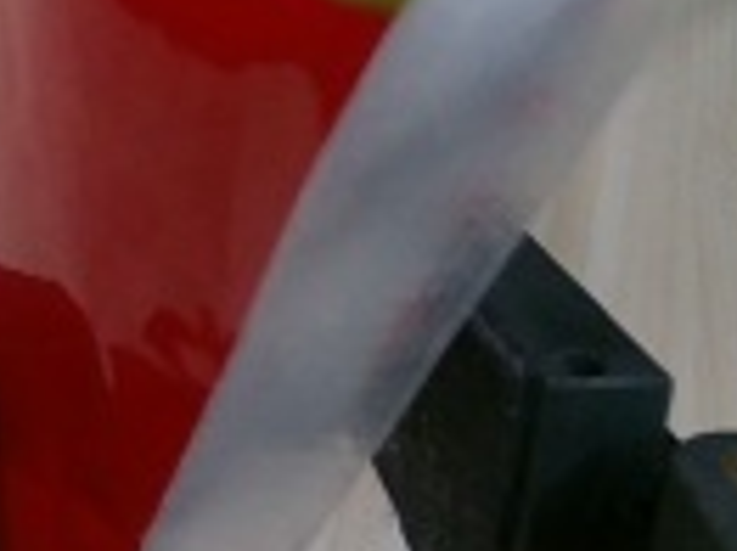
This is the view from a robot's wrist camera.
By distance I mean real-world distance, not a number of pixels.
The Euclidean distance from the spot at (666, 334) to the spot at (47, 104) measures 21.5 cm.
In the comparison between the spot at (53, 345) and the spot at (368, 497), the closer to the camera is the spot at (53, 345).
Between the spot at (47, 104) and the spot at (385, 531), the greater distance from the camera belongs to the spot at (385, 531).
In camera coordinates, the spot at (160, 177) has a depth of 6.4 cm.
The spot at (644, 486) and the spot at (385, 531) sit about 12.8 cm from each other.
